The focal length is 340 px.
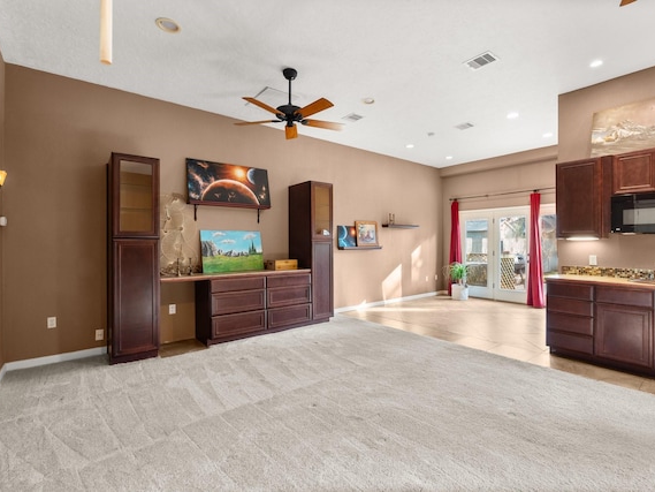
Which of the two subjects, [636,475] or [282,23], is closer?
[636,475]

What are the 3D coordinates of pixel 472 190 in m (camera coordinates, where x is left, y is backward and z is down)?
(-3.57, -8.33, -1.36)

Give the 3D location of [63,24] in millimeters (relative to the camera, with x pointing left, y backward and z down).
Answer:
(2374, -3186, -1995)

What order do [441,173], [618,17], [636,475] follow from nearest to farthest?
[636,475] → [618,17] → [441,173]

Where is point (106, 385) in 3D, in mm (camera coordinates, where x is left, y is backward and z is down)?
(2137, -3409, 1351)

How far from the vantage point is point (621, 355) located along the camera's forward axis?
11.5 ft

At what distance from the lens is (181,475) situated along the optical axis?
2.07 meters

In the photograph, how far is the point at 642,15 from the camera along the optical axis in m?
2.89

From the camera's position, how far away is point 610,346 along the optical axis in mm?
3596

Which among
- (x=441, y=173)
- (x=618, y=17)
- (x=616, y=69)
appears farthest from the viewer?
(x=441, y=173)

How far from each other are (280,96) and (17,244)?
3455 millimetres

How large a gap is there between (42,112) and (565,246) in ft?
21.5

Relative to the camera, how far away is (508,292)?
7768 millimetres

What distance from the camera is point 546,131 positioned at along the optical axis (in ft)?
19.3

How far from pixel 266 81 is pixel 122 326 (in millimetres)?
3331

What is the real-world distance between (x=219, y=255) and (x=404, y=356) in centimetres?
304

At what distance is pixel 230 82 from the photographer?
4.25 metres

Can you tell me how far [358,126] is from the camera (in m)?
5.77

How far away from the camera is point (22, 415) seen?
283 centimetres

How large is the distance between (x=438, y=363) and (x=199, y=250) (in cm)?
362

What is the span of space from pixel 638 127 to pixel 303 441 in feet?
15.7

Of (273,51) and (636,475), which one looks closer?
(636,475)

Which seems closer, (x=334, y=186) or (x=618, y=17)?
(x=618, y=17)
